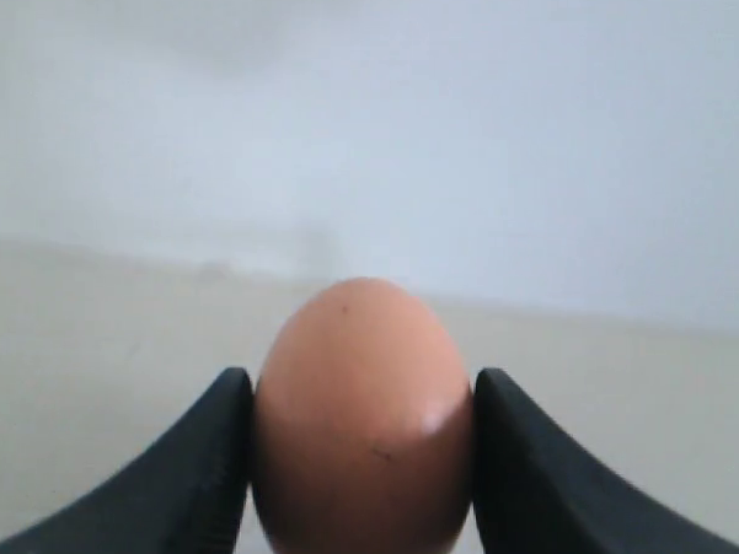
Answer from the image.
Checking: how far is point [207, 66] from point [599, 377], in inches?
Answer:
11.1 in.
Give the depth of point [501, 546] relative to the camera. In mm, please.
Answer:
101 mm.
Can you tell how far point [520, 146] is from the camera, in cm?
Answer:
31.6 cm.
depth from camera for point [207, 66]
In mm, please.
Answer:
306 mm.
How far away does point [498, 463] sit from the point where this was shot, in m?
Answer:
0.102 m.
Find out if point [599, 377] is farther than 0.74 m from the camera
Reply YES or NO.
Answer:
NO.
